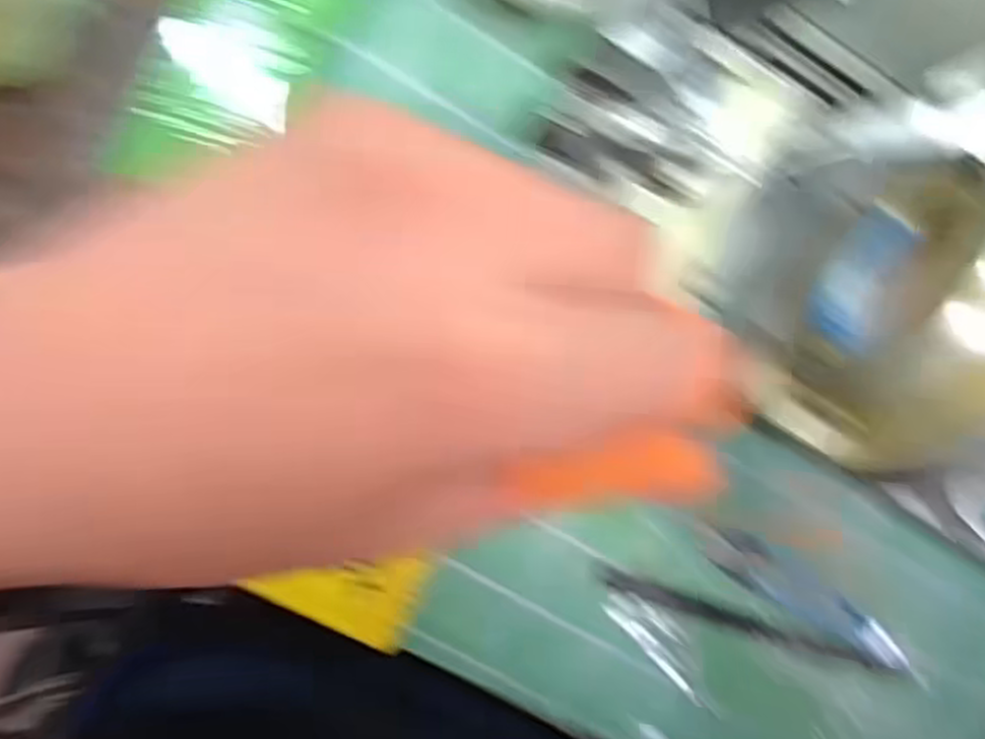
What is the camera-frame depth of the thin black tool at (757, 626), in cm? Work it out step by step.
Edges: (598, 573), (903, 654)
Real size parallel to the image plane ≈ 16.5 cm
Size in pixels = √((903 - 598)² + (654 - 573)²) = 316 px
Focal length ≈ 790 px
Distance = focal length · real size / size in pixels = 790 · 16.5 / 316 = 41.2 cm
